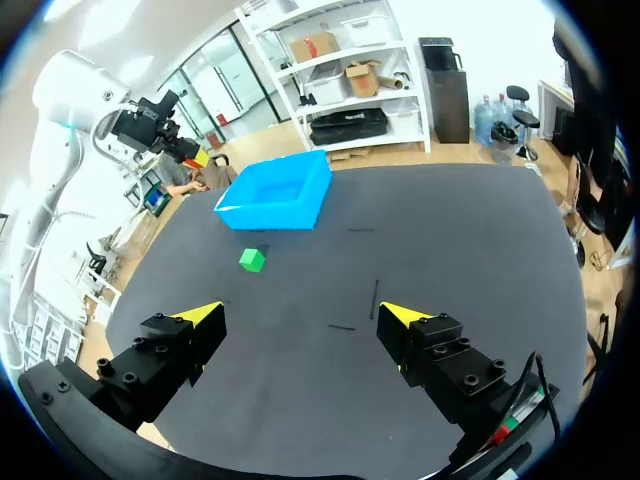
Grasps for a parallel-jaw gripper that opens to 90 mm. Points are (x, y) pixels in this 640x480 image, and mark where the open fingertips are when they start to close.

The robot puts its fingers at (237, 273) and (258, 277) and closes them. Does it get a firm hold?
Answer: No

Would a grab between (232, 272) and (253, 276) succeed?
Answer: No

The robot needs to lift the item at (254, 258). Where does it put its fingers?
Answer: [[249, 276], [261, 250]]

